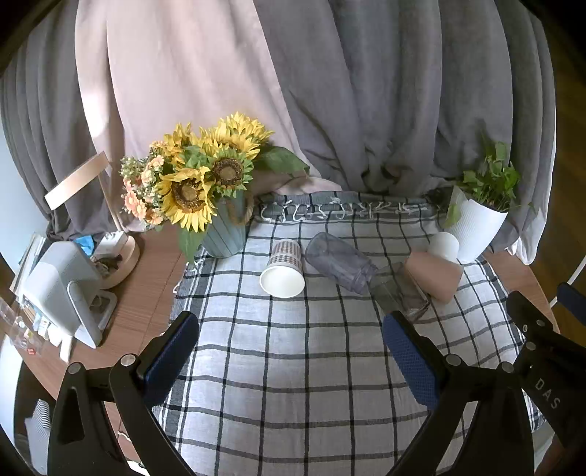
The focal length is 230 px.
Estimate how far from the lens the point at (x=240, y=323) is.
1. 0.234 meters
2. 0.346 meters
2
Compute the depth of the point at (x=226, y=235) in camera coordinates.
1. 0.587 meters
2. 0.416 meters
2
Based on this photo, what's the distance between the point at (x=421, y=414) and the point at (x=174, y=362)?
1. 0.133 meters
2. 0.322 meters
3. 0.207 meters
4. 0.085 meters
2
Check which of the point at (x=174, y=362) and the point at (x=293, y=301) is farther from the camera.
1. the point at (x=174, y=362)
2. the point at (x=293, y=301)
2
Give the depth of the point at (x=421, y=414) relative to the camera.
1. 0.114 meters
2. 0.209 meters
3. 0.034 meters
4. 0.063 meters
2
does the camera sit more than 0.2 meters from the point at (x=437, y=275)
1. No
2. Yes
2
